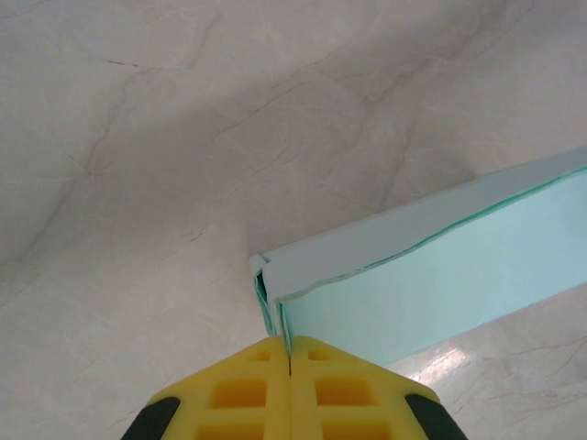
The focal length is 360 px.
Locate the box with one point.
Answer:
(431, 266)

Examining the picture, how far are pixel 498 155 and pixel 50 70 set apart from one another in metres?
0.28

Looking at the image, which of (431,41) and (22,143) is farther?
(431,41)

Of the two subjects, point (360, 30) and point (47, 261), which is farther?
point (360, 30)

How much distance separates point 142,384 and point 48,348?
0.180 feet

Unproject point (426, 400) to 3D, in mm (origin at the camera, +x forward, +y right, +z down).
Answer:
(61, 24, 31)

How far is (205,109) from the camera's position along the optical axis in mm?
217

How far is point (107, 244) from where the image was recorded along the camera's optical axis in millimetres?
204

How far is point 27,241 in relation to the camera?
0.20m

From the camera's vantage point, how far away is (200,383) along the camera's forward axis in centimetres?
6.8

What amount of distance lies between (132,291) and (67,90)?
4.89 inches

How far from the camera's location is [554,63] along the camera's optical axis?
0.801 ft

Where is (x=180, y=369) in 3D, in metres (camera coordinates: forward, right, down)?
(0.202, -0.061, 0.084)

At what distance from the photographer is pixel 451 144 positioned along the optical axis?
23.1cm

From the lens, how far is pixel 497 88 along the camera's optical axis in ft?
0.78

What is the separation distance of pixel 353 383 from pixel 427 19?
9.78 inches

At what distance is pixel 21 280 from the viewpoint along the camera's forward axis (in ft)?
0.65
